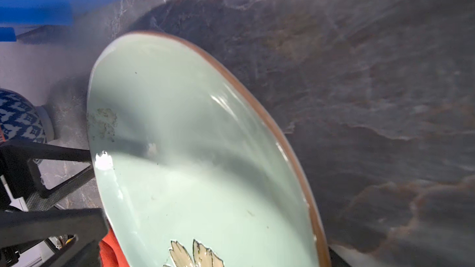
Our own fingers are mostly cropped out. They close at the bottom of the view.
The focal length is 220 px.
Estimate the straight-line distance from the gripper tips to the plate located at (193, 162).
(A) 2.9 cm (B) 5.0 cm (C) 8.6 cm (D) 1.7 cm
(B) 5.0 cm

